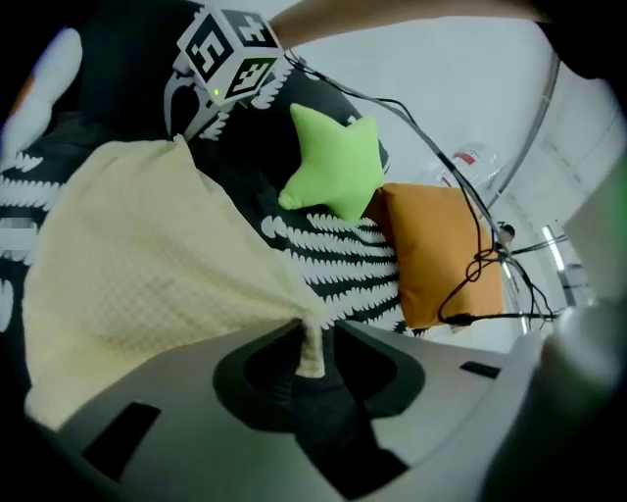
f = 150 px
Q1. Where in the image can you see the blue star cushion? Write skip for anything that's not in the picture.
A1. skip

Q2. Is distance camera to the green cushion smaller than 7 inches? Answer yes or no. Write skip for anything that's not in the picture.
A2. no

